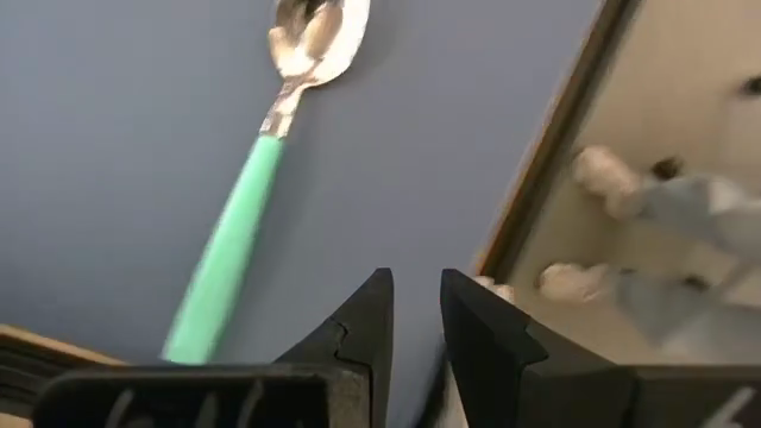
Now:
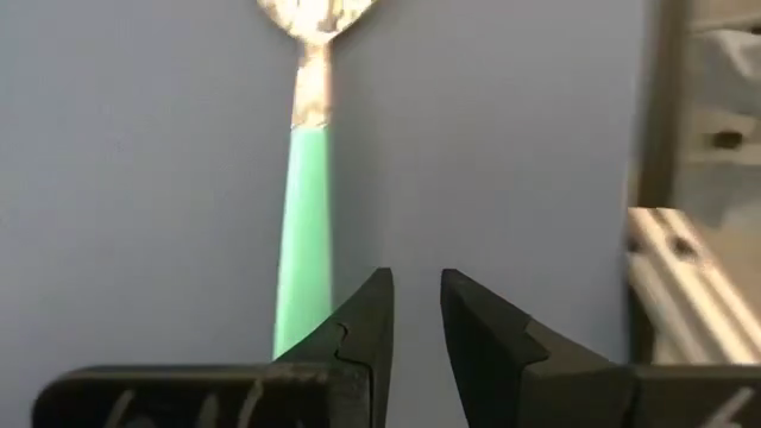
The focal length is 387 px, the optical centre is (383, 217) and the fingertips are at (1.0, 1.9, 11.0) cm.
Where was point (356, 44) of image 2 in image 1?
[327, 96]
